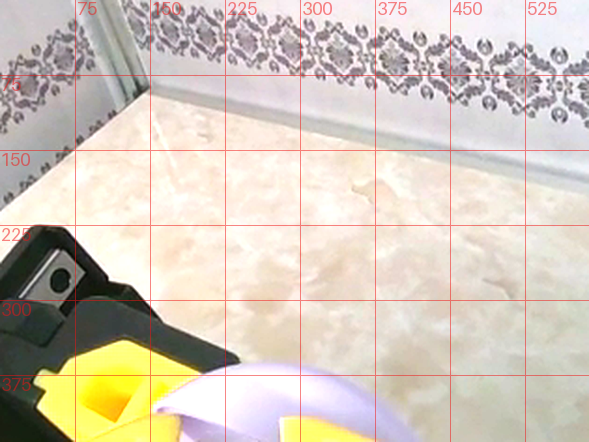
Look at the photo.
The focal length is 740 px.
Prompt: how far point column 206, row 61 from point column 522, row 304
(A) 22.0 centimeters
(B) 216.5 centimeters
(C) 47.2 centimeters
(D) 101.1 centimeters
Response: C

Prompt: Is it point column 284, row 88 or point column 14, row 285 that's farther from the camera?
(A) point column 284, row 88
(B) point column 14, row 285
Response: A

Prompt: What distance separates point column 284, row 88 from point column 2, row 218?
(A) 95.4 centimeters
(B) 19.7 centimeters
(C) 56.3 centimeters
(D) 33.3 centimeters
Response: D

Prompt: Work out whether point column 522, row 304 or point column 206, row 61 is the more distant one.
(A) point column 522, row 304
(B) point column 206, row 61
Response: B

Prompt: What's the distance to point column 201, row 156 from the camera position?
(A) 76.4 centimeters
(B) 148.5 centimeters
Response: A

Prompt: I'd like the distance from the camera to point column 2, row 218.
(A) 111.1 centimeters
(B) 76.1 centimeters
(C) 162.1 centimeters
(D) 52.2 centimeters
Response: B

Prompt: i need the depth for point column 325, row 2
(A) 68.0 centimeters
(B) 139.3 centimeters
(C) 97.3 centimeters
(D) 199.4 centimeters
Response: A

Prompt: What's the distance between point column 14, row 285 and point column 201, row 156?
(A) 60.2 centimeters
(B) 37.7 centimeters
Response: A

